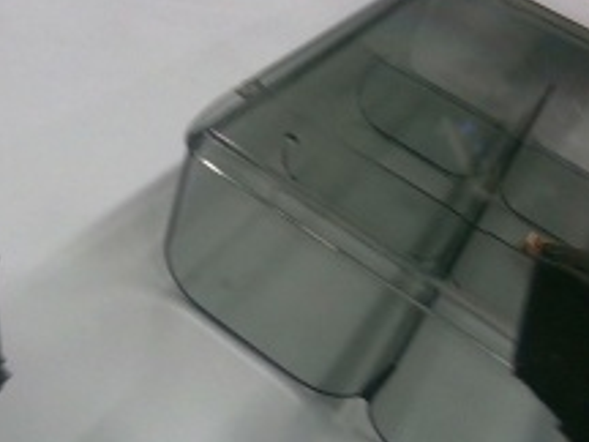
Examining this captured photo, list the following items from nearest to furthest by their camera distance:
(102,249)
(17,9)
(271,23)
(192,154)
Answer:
(192,154) → (102,249) → (17,9) → (271,23)

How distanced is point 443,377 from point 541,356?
7.4 centimetres

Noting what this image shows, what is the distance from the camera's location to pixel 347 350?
0.507 ft

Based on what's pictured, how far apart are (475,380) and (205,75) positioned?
14.4cm

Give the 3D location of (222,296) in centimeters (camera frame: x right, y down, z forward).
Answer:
(-1.9, 2.0, 15.3)

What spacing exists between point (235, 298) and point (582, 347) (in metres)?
0.089

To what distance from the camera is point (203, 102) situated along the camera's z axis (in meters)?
0.216

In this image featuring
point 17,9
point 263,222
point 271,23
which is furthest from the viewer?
point 271,23

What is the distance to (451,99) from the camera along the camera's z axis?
271 mm

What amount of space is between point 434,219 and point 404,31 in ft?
0.267

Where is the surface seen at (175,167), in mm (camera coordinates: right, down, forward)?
(-38, -17, 186)

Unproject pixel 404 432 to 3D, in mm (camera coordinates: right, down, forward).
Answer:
(26, 50, 144)

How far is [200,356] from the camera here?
0.141 m

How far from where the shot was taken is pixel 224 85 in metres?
0.228

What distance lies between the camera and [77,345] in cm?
13.1

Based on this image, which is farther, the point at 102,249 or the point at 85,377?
the point at 102,249

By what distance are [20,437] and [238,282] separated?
0.068 m

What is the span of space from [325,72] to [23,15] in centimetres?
12.3

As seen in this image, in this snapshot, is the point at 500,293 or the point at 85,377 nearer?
the point at 85,377

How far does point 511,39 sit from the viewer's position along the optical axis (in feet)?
0.841

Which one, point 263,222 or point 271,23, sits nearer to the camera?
point 263,222

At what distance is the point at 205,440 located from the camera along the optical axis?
0.415 feet

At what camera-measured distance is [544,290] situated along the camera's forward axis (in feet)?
0.297
